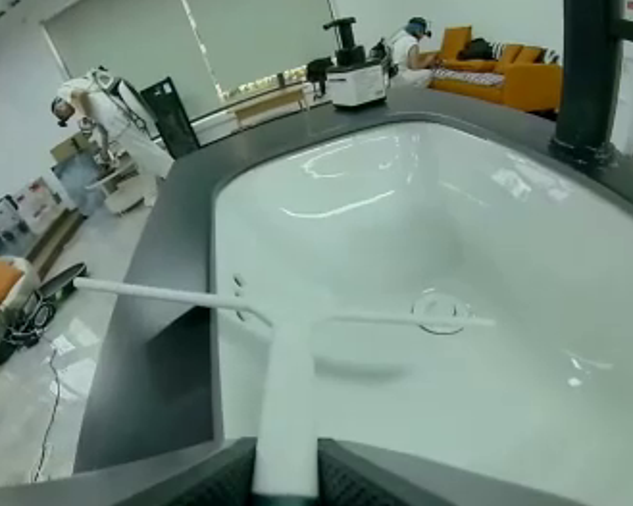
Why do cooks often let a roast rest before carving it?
So it keeps more of its juices.
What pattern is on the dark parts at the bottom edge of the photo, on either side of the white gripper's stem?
They have a fine, textured crisscross pattern.
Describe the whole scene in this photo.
A white gripper with two thin fingers reaches over a glossy white basin set in a dark surround. Behind it is a bright room with pale green panels on the wall, an orange sofa and a light, shiny floor. Two people wearing headgear are in the background, one on the left and one near the sofa.
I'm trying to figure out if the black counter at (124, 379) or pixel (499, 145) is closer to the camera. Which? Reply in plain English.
Looks like the black counter at (124, 379).
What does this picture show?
It shows a white gripper held over a shiny white basin with a dark surround, in a room with two people and an orange sofa in the background.
